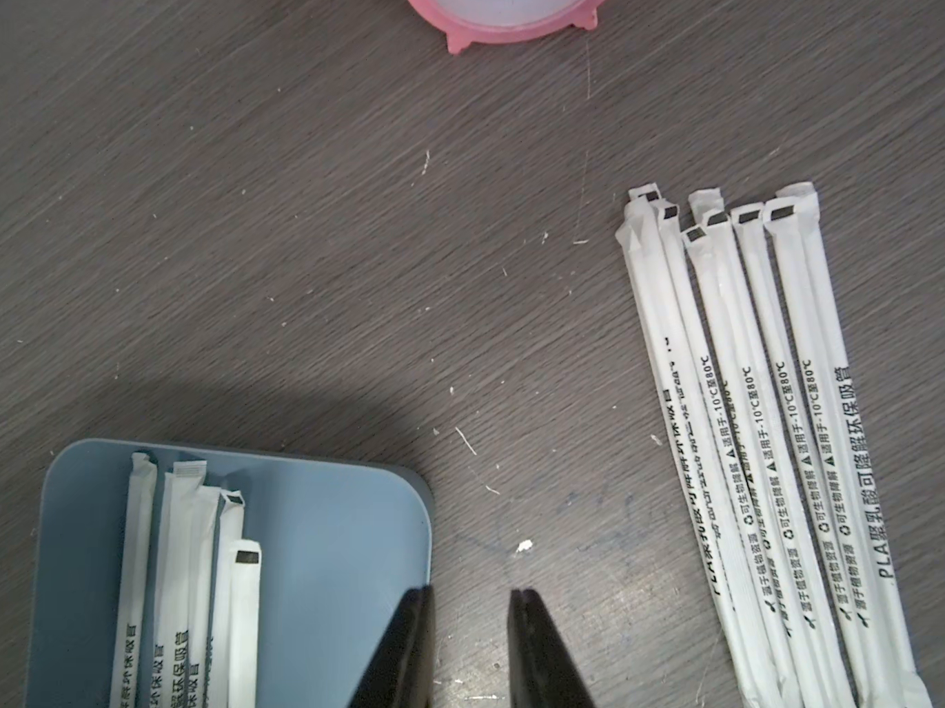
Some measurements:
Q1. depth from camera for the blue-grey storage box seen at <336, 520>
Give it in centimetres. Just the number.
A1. 23.8

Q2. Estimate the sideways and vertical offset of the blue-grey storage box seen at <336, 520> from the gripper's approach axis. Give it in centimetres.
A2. 7.8 to the left, then 9.3 down

